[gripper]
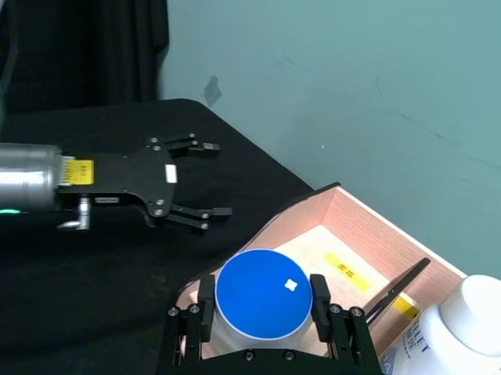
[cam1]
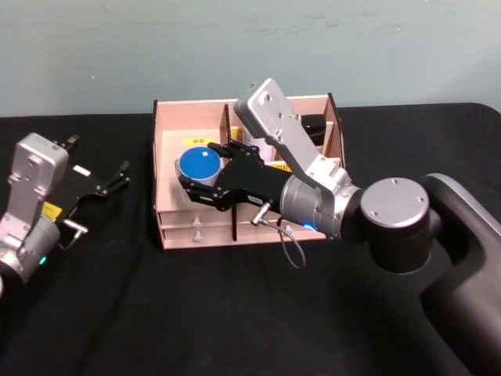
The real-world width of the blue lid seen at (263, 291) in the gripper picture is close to 46 millimetres.
